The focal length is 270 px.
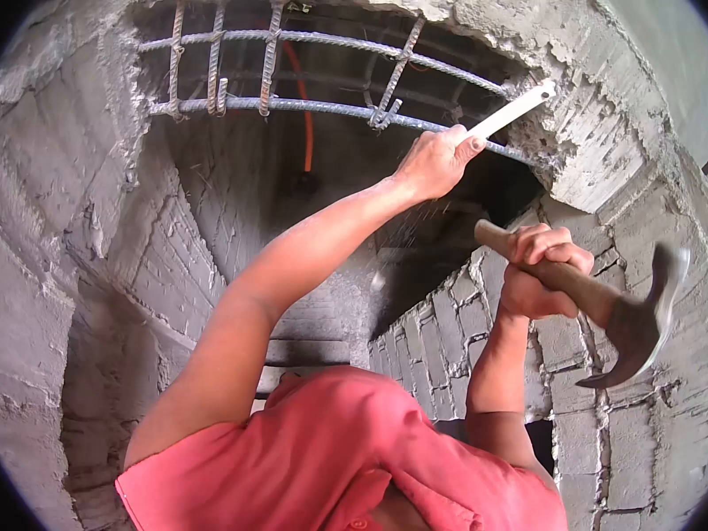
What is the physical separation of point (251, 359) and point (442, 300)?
1315 millimetres

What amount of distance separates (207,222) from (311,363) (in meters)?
1.197

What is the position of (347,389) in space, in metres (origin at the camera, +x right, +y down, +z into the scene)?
(-0.009, 0.161, 0.327)

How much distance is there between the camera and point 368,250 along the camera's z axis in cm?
324.7

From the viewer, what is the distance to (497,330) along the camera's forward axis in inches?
12.19

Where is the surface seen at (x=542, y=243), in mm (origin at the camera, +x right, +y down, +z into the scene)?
(179, -20, 212)

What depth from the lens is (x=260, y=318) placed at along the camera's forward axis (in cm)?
28.1

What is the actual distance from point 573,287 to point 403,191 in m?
0.224

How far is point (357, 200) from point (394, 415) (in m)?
0.278

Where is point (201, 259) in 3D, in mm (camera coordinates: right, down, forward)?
(-432, -16, 678)

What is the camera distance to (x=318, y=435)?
200 mm

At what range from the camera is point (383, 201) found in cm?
32.0

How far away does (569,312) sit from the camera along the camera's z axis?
0.559 ft

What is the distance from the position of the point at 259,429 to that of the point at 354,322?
2712 millimetres

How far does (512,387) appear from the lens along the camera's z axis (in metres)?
0.314

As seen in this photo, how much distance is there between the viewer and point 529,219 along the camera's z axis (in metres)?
0.797

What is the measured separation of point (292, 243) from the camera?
1.014 feet
